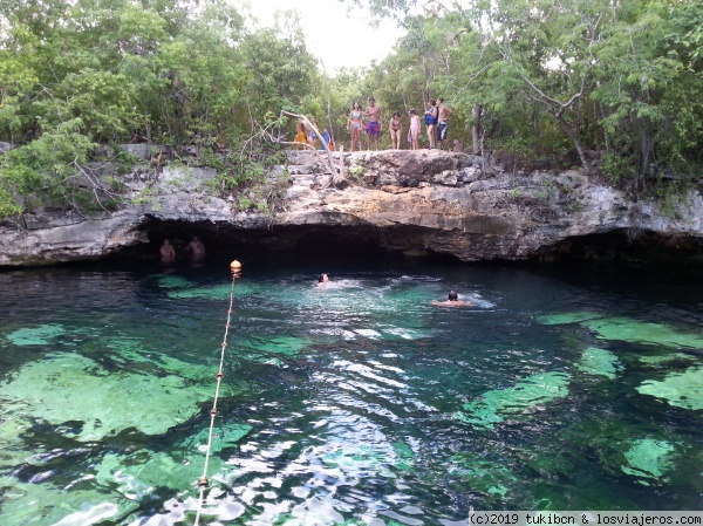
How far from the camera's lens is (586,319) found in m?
11.6

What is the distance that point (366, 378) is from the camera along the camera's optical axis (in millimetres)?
8039

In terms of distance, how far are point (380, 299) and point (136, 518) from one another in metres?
9.18

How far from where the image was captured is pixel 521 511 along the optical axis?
4.85m

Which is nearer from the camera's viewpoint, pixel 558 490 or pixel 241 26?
pixel 558 490

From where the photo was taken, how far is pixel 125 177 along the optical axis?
55.9 ft

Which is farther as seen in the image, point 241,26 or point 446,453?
point 241,26

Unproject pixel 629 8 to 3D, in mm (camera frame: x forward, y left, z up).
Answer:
(14039, -7789, 7117)

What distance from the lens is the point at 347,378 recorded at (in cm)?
804

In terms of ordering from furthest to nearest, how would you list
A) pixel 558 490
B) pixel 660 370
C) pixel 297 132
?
1. pixel 297 132
2. pixel 660 370
3. pixel 558 490

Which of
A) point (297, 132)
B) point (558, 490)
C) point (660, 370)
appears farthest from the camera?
point (297, 132)

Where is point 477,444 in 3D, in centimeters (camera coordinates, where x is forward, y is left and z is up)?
(604, -152, -219)

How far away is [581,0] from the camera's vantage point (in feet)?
45.5

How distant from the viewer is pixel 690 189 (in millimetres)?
14930

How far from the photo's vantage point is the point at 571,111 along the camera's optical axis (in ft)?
56.2

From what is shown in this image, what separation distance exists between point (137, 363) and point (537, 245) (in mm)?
13723

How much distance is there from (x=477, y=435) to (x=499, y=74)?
39.1ft

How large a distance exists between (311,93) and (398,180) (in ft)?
18.1

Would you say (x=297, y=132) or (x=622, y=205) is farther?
(x=297, y=132)

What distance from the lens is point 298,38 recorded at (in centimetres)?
1905

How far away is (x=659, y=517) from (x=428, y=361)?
4.41 m

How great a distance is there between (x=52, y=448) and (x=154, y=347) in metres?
3.73

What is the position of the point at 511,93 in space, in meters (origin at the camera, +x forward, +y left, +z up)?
(16.34, -5.21, 5.54)
